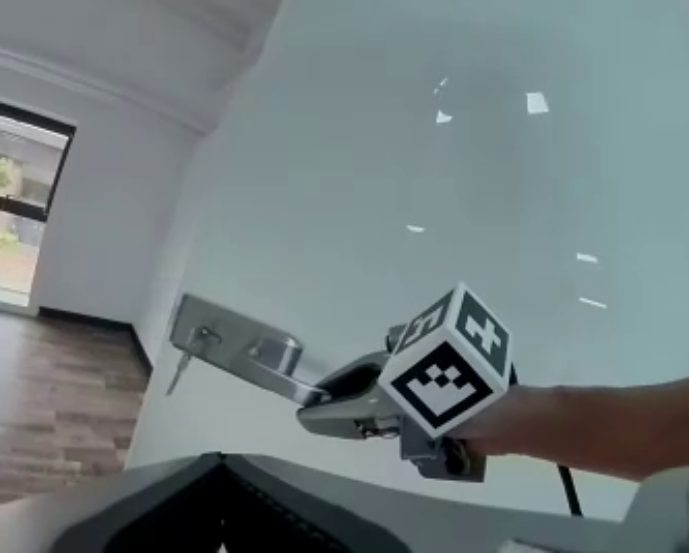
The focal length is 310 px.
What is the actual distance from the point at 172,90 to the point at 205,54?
0.503 metres

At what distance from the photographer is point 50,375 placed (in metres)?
1.205

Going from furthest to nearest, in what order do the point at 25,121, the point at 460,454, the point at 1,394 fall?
the point at 25,121 → the point at 1,394 → the point at 460,454

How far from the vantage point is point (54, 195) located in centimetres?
169.1

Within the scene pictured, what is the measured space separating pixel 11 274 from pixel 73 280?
60.0 cm

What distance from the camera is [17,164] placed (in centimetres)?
153.5

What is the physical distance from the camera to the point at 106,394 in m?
1.366

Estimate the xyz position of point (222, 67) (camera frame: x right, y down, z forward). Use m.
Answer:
(-0.967, -1.967, 2.480)

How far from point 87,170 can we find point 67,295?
1060 millimetres

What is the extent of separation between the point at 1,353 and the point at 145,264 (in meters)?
1.387

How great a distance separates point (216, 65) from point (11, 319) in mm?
2836

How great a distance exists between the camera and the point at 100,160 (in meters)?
1.921

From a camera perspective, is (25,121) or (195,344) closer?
(195,344)

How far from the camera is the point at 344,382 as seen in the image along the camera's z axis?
1.081ft

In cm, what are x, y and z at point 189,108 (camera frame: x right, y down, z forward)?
(-122.2, -150.0, 232.1)

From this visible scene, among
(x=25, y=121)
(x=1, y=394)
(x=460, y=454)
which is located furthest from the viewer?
(x=25, y=121)

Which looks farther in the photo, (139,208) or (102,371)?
(139,208)

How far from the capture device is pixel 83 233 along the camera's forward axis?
74.36 inches

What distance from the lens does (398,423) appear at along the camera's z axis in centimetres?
26.5

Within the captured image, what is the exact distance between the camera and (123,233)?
212.1cm

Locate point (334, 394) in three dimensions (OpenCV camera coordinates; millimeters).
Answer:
(-6, 124, 327)

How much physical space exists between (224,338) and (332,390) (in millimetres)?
136

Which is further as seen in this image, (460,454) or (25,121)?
(25,121)
